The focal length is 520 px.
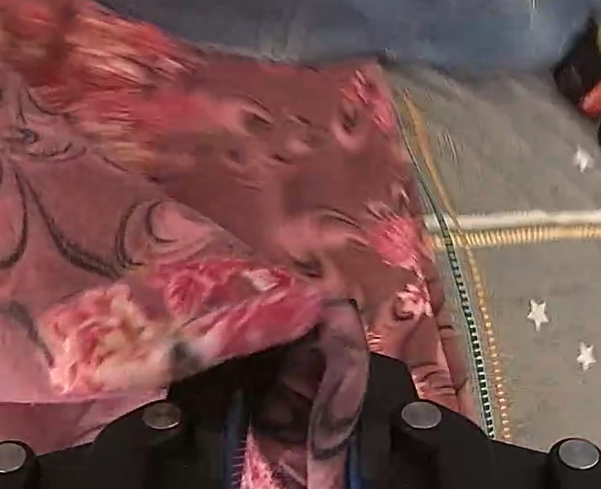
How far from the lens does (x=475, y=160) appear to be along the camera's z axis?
271 mm

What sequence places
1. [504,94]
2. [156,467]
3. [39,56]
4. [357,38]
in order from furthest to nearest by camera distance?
[504,94]
[357,38]
[39,56]
[156,467]

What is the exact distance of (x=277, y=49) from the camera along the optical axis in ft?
0.763

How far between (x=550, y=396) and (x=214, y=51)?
0.787 feet

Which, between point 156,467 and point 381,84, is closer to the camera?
point 156,467

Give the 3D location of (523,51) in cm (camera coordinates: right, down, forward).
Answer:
(13.5, -11.3, 27.6)

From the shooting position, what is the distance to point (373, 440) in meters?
0.076

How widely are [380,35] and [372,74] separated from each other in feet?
0.066

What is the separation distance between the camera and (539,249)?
270 mm

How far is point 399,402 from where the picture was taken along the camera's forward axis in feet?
0.273

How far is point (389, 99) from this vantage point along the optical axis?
242 millimetres

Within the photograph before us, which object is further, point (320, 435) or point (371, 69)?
point (371, 69)

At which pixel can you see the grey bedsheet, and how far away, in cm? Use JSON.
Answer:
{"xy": [553, 238], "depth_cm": 27.6}

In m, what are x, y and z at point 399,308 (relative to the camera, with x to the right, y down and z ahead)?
(0.040, 0.027, 0.209)

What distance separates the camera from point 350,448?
7.7 cm

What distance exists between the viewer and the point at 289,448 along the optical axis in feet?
0.311

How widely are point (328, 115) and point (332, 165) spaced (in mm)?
24

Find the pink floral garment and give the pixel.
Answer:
[82, 204]

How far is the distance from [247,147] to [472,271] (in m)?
0.133
